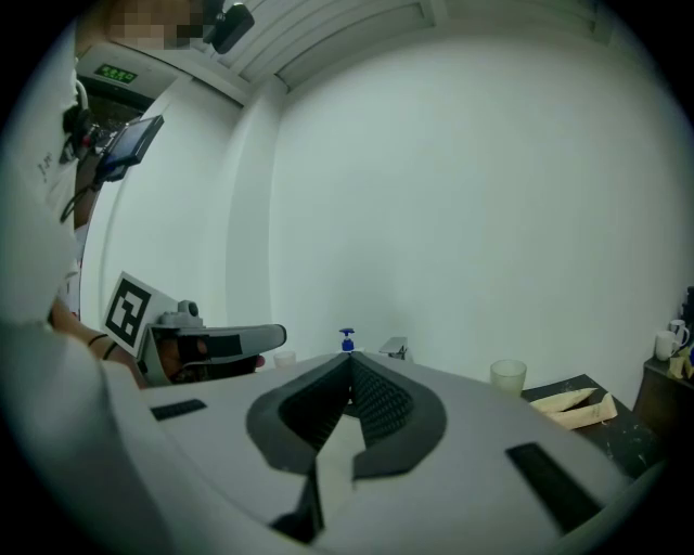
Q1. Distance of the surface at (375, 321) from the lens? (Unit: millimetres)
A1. about 463 mm

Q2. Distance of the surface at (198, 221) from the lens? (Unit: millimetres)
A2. about 659 mm

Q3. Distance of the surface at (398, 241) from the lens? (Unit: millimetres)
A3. about 445 mm

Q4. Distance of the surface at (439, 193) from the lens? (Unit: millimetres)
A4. about 392 mm

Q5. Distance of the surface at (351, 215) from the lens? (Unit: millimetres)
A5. about 522 mm

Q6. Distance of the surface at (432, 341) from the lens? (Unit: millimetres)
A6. about 384 mm

